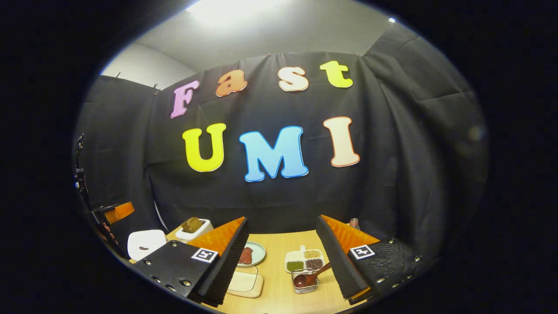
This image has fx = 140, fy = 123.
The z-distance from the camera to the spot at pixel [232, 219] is 73 cm.
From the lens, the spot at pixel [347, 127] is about 69 cm away.
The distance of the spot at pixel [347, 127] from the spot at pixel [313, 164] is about 30 cm.
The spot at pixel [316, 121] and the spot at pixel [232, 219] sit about 79 cm from each other.
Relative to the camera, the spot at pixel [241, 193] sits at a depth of 72 cm.
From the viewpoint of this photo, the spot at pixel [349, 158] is 68 cm away.
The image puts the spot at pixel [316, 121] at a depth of 71 cm.
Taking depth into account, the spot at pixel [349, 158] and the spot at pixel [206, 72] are 117 cm apart.
